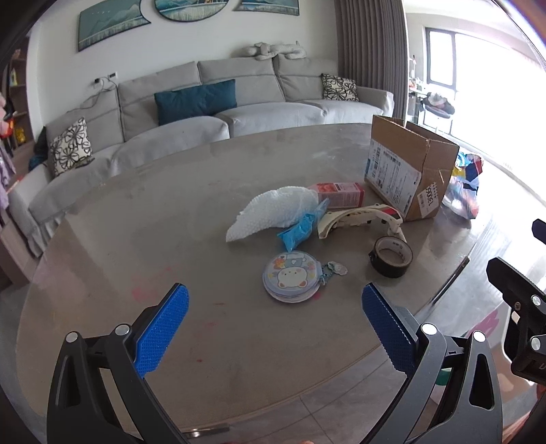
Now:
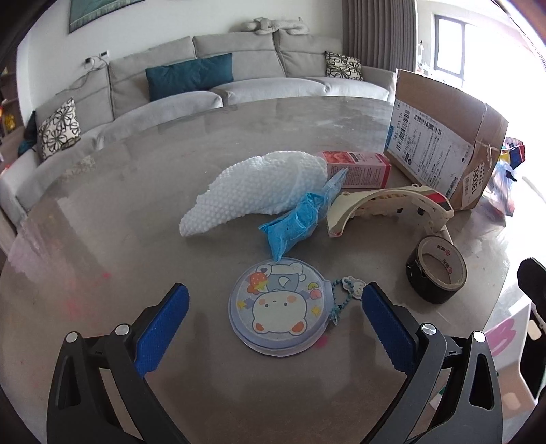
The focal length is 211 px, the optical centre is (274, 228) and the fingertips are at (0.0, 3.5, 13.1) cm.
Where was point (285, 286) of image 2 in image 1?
[295, 264]
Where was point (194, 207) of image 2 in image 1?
[235, 223]
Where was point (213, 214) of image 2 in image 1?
[249, 227]
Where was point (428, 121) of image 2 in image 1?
[392, 156]
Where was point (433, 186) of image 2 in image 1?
[396, 203]
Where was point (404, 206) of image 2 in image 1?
[372, 218]
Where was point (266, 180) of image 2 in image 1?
[281, 206]
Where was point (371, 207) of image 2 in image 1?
[347, 220]
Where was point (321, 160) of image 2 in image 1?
[314, 192]
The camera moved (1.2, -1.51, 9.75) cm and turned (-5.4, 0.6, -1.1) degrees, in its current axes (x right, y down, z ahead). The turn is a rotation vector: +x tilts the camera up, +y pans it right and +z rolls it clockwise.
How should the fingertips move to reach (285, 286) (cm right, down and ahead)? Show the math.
Match in image 1: (295, 264)
Lens distortion: small
Without the rotation = (295, 264) rotated by (5.4, -0.6, 1.1) degrees = (292, 244)
Parallax in y = 244 - 286 = -42 px
Pixels from centre = 244 - 228 = 16 px
Depth = (focal length * move down - pixels from centre * move ahead) / parallax = (211 * (-1.51) - 16 * 9.75) / (-42) = (-318.61 - 156) / (-42) = -474.61 / (-42) = 11.3 cm
Right of the camera = (x - centre x) * depth / focal length = (285 - 274) * 11.3 / 211 = 0.6 cm
Down from the camera = (y - centre y) * depth / focal length = (286 - 228) * 11.3 / 211 = 3.1 cm
Offset = (right, down, depth) - fingertips = (0.6, 3.1, 11.3) - (0.0, 3.5, 13.1) = (0.6, -0.4, -1.8) cm
Is that point where the fingertips would close? yes
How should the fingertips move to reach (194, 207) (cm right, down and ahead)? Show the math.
Match in image 1: (235, 223)
Lens distortion: too large to triangulate
Depth ~ 15.2 cm
Right of the camera ~ -6.1 cm
Down from the camera ~ -1.6 cm
Offset = (right, down, depth) - fingertips = (-6.1, -1.6, 15.2) - (0.0, 3.5, 13.1) = (-6.1, -5.1, 2.1) cm
Is that point where the fingertips would close? no
